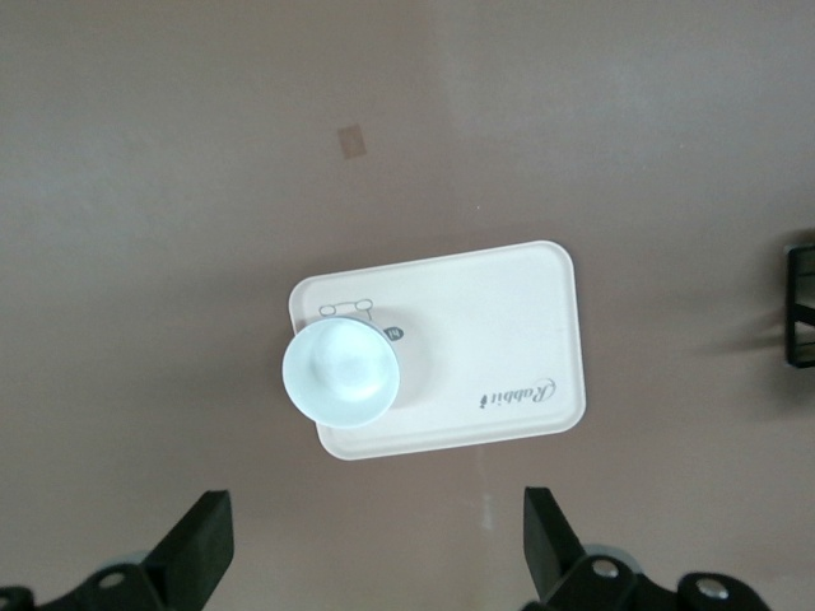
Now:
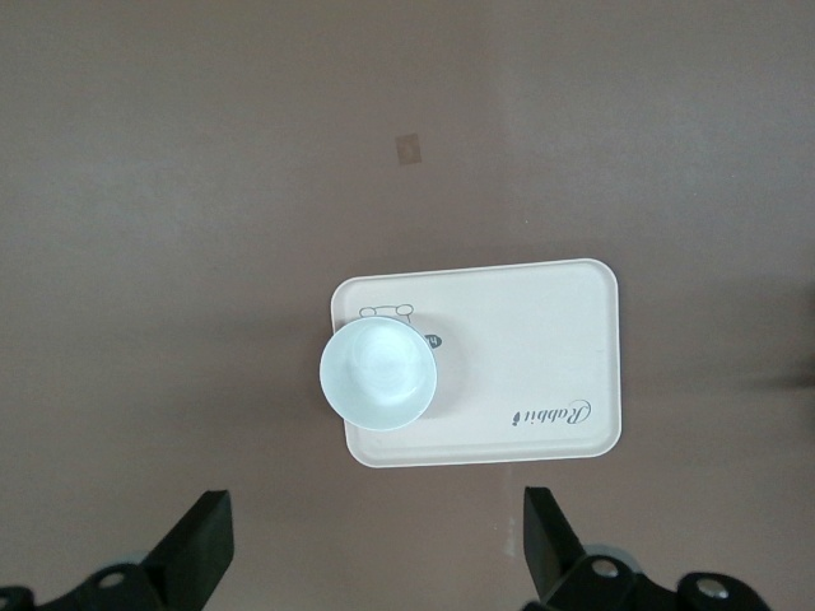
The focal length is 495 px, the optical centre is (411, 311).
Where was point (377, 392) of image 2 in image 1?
[344, 388]
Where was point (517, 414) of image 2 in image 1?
[484, 397]
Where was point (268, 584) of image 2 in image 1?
[258, 577]
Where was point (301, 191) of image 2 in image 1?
[246, 193]
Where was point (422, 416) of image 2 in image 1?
[390, 408]
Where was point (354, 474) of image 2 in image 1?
[330, 466]
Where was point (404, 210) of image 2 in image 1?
[353, 205]
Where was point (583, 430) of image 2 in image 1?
[550, 408]
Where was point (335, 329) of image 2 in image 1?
[296, 329]
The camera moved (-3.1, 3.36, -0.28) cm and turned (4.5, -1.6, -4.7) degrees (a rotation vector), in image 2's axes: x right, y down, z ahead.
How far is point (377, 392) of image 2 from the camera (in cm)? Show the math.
Match in image 1: (344, 388)
Lens distortion: small
With the camera's turn undone = (344, 388) rotated by (-4.5, 1.6, 4.7) degrees = (349, 423)
Disparity in y = 423 − 392 = 31 px
Pixels from centre = 423 − 311 = 112 px
Depth = (focal length × move down − pixels from centre × move ahead) ÷ disparity = (495 × 3.36 − 112 × (-0.28)) ÷ 31 = (1663.2 − (-31.36)) ÷ 31 = 1694.56 ÷ 31 = 54.7 cm
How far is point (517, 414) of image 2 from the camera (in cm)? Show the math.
Match in image 1: (484, 397)
Lens distortion: small
With the camera's turn undone = (484, 397) rotated by (-4.5, 1.6, 4.7) degrees = (490, 445)
Disparity in y = 445 − 414 = 31 px
Pixels from centre = 445 − 311 = 134 px
Depth = (focal length × move down − pixels from centre × move ahead) ÷ disparity = (495 × 3.36 − 134 × (-0.28)) ÷ 31 = (1663.2 − (-37.52)) ÷ 31 = 1700.72 ÷ 31 = 54.9 cm
